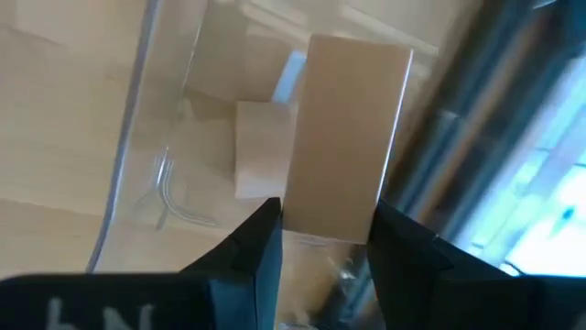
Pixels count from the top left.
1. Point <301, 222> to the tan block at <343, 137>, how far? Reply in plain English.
Point <301, 222> and the tan block at <343, 137> sit about 2.8 cm from each other.
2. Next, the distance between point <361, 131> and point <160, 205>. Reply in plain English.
In the real scene, point <361, 131> and point <160, 205> are separated by 16.8 cm, point to point.
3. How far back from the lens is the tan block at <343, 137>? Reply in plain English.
The tan block at <343, 137> has a depth from the camera of 8.6 cm.
